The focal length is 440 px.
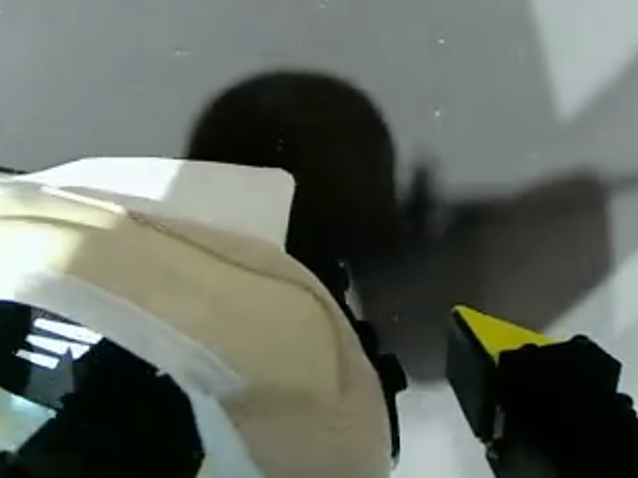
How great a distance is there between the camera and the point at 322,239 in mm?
153

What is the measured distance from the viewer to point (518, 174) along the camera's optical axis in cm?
15.8

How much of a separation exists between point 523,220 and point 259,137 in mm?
108

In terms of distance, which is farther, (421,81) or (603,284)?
(603,284)

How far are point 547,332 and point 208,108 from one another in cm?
17.5

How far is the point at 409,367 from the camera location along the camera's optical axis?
0.576ft

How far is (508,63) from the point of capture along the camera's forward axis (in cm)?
14.4

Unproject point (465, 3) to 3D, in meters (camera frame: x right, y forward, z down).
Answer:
(0.052, 0.134, -0.084)

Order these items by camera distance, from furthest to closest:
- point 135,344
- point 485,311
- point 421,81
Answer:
point 485,311, point 421,81, point 135,344

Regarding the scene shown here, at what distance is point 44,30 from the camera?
0.381ft

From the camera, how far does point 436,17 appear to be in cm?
13.5

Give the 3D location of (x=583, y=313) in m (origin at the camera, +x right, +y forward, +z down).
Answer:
(0.127, 0.186, 0.042)

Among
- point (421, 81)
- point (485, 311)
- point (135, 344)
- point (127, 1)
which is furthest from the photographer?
point (485, 311)

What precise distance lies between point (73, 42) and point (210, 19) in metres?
0.049

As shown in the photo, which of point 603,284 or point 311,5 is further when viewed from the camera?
point 603,284

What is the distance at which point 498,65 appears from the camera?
0.470 ft

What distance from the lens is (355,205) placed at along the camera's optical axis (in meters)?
0.151

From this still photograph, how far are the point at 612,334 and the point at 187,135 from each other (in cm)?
22.5

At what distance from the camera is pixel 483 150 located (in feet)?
0.500

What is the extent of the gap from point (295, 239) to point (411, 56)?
74 mm

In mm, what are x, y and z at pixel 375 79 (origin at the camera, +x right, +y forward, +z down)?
(19, 139, -53)

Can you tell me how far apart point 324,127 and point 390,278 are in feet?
0.199
